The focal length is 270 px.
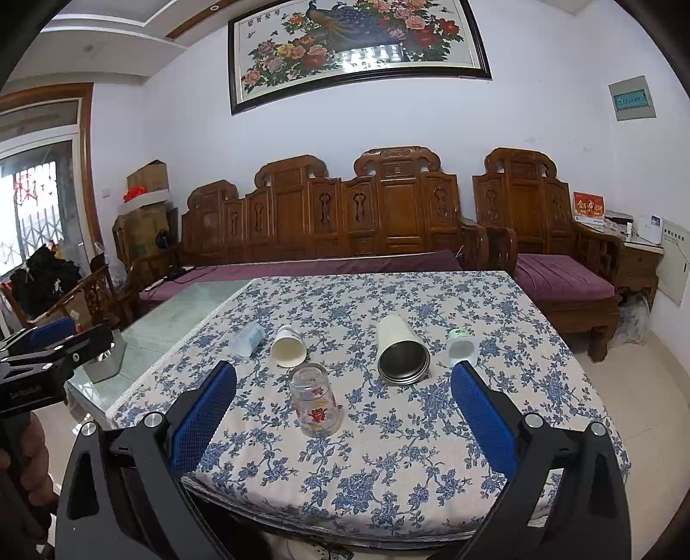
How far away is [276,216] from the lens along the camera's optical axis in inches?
67.48

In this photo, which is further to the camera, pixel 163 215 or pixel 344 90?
pixel 163 215

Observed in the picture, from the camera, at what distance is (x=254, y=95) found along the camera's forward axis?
145.8cm

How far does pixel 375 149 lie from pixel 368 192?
0.28 m

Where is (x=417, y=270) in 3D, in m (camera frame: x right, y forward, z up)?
(0.362, 1.272, 0.100)

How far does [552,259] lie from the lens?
1.15 metres

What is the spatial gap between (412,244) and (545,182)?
1.00 meters

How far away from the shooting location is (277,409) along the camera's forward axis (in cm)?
41.4

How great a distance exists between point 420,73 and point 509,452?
1859 mm

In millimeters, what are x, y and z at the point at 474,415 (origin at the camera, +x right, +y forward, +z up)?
(52, 87, -49)

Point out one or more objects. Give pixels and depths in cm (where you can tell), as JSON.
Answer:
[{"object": "blue-flowered tablecloth", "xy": [388, 452], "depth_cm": 31.6}, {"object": "cream steel-lined tumbler", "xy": [401, 350], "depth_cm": 45.2}, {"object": "clear plastic cup", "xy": [247, 339]}, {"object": "white paper cup", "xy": [288, 346], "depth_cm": 51.7}, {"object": "small white-green cup", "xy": [462, 347], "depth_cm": 44.7}]

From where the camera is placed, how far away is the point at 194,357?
22.64 inches

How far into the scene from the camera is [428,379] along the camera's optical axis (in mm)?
443

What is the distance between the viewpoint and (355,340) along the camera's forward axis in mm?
591

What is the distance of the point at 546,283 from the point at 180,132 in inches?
109.24

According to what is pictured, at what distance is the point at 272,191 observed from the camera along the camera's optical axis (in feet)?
5.53

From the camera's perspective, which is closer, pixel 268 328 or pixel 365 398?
pixel 365 398

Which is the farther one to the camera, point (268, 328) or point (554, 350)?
point (268, 328)
